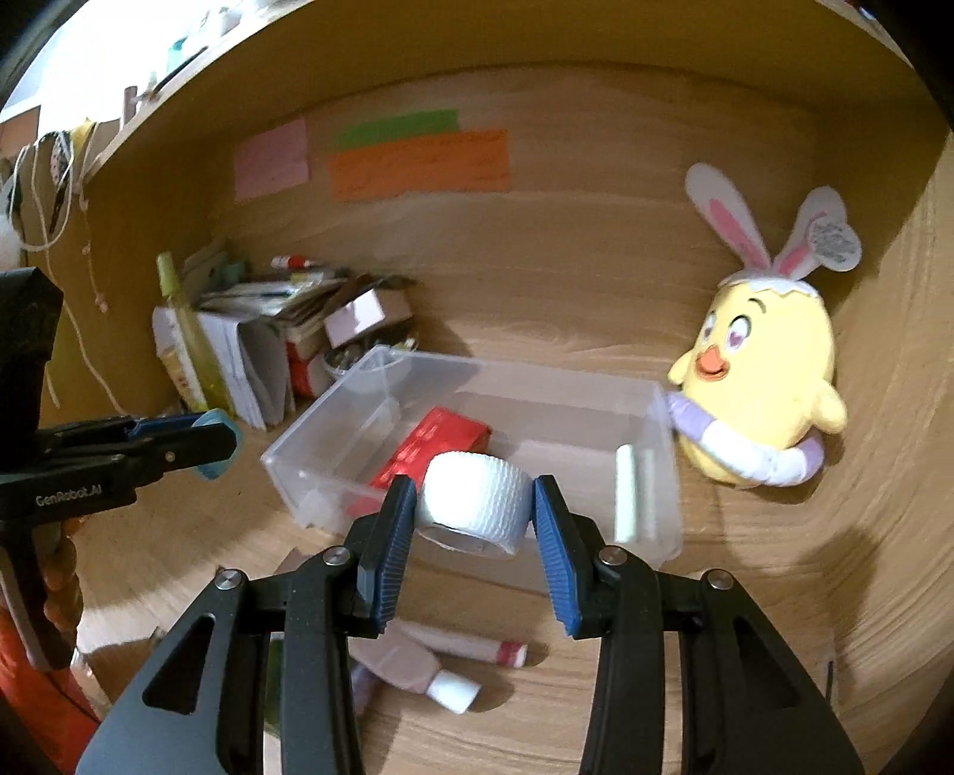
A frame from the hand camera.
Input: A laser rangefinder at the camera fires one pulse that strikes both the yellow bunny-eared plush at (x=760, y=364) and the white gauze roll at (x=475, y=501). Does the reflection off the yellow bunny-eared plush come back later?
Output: yes
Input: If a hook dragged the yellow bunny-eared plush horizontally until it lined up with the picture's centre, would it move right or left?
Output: left
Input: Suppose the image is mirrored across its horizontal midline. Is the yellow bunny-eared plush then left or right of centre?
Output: right
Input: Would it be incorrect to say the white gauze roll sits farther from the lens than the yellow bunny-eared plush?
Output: yes
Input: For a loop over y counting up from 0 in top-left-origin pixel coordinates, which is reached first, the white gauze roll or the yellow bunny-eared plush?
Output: the yellow bunny-eared plush
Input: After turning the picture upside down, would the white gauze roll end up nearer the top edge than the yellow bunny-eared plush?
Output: yes
